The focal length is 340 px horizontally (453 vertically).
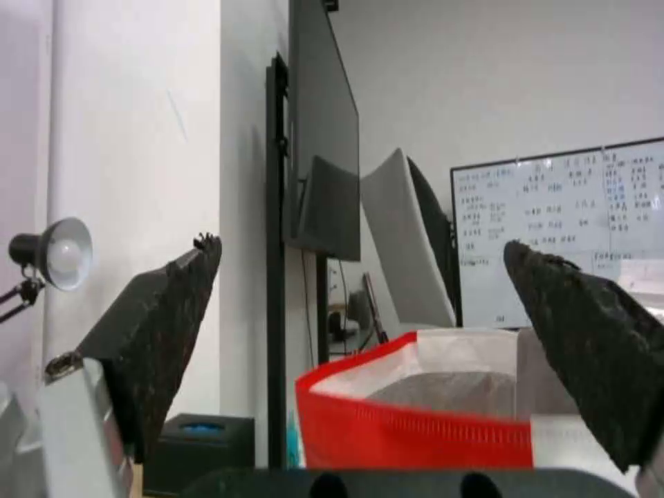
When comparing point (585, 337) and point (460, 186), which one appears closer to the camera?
point (585, 337)

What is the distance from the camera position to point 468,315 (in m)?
2.626

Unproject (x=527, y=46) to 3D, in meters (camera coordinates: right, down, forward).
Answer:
(1.593, -1.241, 2.740)

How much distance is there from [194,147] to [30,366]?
62.9 cm

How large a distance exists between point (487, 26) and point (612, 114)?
108.4cm

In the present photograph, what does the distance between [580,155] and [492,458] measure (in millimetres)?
3039

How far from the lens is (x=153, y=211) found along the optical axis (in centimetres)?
88.7

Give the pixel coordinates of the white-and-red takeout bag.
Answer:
(422, 409)

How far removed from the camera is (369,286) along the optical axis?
2.927m

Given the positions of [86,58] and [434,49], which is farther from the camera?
[434,49]

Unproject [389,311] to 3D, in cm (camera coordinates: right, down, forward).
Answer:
(49.1, 41.1, 291.9)

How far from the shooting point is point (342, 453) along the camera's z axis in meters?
0.150

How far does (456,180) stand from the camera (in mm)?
2667

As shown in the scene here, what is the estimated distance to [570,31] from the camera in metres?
2.660

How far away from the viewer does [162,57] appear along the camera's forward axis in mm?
907

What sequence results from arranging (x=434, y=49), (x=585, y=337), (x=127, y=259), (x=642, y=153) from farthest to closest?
(x=434, y=49) → (x=642, y=153) → (x=127, y=259) → (x=585, y=337)

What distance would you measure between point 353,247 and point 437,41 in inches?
85.92

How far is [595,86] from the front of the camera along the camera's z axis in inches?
101.78
